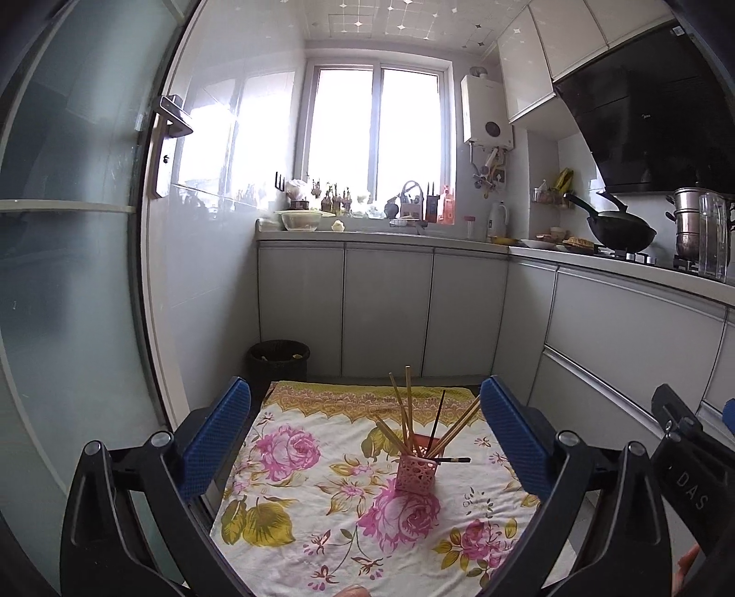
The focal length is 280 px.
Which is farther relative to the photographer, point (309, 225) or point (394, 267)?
point (309, 225)

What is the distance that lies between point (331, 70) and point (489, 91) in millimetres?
1177

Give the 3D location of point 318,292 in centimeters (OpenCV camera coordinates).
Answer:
(-22.3, -3.6, 126.7)

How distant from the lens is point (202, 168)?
24.91 inches

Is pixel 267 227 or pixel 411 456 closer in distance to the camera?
pixel 411 456

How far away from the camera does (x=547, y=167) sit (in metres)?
1.40

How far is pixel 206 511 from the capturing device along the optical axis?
0.41 meters

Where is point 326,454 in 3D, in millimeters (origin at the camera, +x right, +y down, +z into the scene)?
(-89, 330, 542)

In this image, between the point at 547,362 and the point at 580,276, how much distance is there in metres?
0.37

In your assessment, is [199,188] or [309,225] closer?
[199,188]

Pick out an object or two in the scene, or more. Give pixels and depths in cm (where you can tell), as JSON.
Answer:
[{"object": "pink lattice holder", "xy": [416, 474], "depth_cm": 43.3}, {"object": "glass door", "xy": [69, 276]}, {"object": "floral cloth", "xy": [322, 496], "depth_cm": 42.6}, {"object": "dark waste bin", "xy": [278, 363], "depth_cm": 100.8}]

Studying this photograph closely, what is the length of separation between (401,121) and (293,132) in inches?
30.07

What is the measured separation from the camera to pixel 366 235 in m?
1.22

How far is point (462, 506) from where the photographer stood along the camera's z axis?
400mm

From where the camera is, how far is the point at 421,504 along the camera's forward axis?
1.353 ft

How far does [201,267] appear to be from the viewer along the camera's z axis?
0.71 meters

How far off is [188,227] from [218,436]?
0.72 metres

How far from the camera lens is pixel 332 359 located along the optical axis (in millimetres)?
1340
